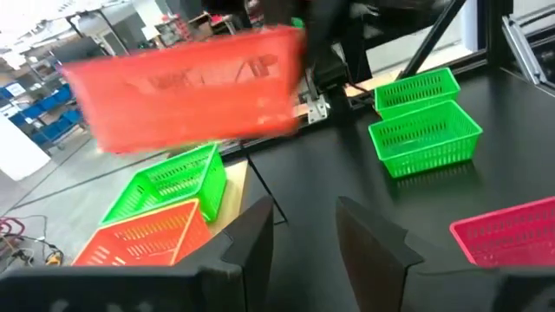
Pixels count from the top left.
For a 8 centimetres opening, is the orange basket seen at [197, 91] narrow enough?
Yes

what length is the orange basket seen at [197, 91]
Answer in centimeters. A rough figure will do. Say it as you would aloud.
Thirteen centimetres

